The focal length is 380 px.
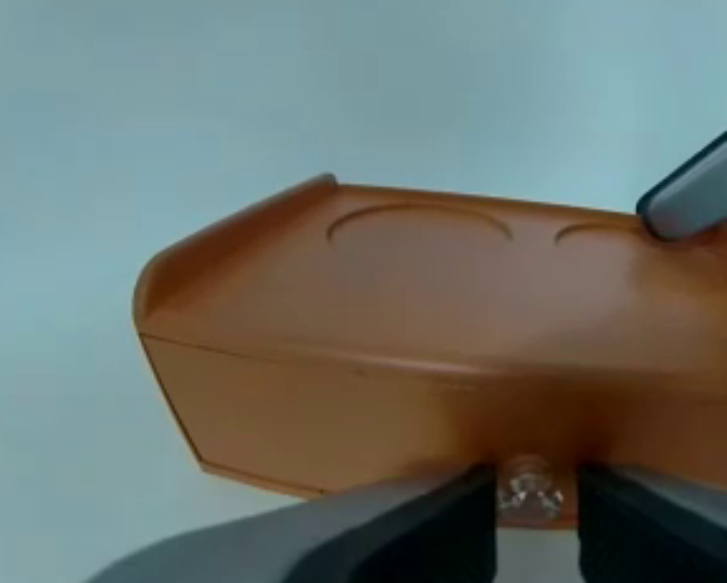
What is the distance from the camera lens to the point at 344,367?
0.347 ft

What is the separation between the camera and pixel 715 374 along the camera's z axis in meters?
0.068

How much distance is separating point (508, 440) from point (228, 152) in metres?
0.332

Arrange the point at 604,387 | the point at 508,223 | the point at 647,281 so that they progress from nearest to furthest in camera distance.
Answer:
the point at 604,387 → the point at 647,281 → the point at 508,223

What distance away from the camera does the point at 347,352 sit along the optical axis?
0.106m

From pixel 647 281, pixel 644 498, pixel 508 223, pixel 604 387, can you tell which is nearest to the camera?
pixel 644 498

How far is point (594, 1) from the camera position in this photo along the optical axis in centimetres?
34.9

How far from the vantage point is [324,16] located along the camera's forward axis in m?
0.312

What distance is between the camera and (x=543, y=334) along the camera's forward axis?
95mm

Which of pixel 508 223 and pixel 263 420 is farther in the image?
pixel 508 223

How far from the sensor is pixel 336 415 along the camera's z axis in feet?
0.372

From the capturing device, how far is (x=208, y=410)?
0.447 feet

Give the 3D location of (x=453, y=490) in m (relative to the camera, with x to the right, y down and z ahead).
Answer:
(0.017, 0.045, 0.079)

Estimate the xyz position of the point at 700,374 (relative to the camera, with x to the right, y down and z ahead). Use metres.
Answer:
(0.083, 0.023, 0.069)

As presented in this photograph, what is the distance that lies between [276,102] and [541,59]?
0.975ft

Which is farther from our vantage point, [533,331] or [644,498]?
[533,331]

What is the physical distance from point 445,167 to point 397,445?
35.8cm

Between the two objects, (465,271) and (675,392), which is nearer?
(675,392)

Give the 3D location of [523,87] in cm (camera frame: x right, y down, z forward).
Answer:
(16.7, -24.4, 38.7)

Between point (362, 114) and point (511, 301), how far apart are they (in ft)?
1.013

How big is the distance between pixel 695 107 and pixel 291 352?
75.7 cm

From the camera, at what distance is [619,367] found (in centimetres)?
7.9
